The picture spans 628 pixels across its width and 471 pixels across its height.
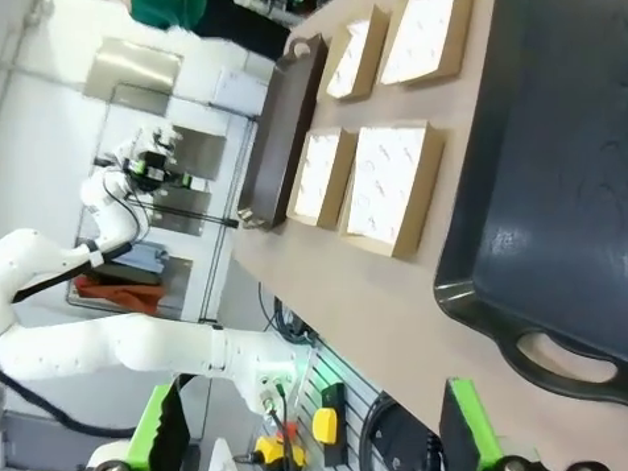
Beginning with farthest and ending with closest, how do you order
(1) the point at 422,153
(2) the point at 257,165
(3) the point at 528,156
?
(2) the point at 257,165, (1) the point at 422,153, (3) the point at 528,156

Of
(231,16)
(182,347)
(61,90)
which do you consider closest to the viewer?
(182,347)

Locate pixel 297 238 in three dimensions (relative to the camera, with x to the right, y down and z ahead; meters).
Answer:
(-0.027, 0.004, 0.779)

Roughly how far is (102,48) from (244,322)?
2.670 m

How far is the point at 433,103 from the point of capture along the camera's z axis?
503 mm

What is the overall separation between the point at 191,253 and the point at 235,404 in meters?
1.412

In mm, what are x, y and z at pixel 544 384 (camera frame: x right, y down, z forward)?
(142, 90, 260)

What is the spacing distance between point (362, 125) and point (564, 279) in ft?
1.350

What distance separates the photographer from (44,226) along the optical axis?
3.706 m

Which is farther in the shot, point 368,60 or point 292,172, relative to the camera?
point 292,172

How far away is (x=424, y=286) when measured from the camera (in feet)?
1.487

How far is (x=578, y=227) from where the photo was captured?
298mm

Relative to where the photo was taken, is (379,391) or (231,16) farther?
(231,16)

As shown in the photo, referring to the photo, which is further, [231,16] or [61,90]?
[61,90]

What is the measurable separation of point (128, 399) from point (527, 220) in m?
4.248

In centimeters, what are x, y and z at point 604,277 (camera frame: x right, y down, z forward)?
(18.8, 2.5, 27.0)

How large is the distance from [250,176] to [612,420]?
974mm

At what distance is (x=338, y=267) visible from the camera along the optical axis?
62.6cm

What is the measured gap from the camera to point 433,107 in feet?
1.645

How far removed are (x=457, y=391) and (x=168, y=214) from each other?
162.82 inches

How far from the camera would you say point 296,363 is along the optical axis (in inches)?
38.62

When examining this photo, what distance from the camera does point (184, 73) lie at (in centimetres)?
394.9

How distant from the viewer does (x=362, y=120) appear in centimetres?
65.9
